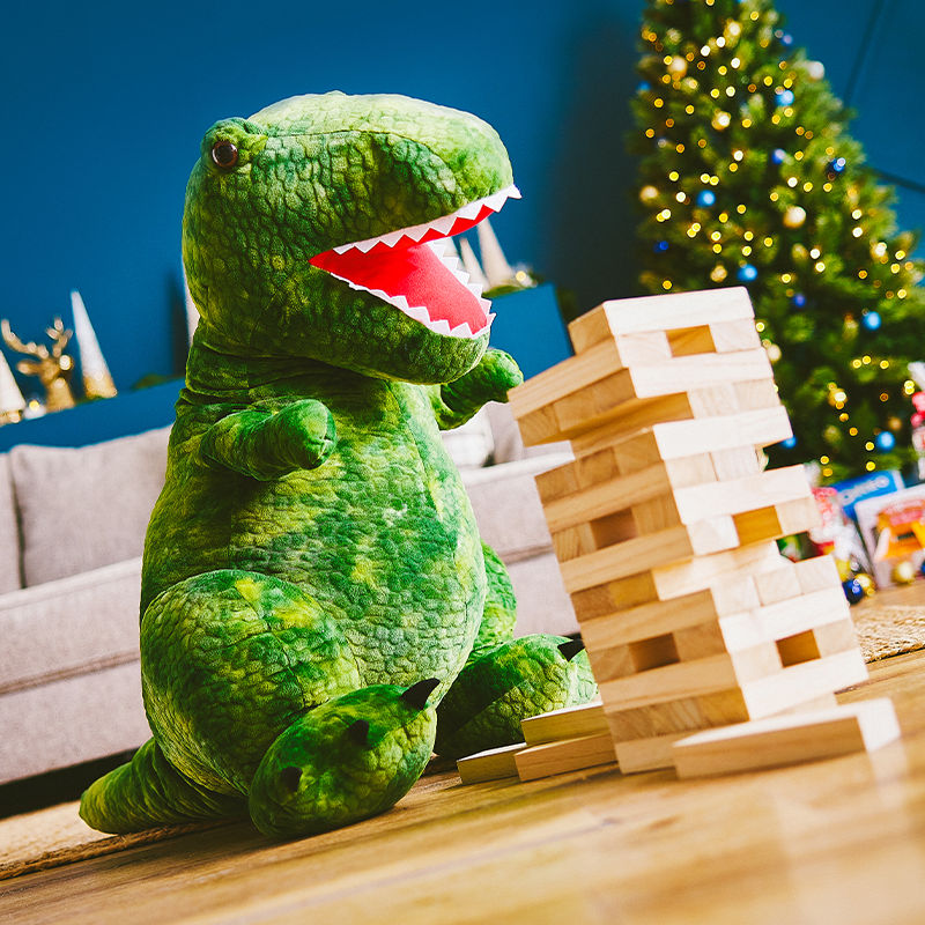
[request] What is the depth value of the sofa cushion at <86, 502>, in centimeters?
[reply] roughly 417.8 cm
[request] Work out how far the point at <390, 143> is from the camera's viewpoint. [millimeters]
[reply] roughly 1673 mm
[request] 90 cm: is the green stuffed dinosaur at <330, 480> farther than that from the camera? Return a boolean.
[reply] true
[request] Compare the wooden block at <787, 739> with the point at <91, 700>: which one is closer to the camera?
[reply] the wooden block at <787, 739>
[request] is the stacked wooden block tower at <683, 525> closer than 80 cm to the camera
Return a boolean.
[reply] false
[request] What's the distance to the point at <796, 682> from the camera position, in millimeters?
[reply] roughly 1428 mm
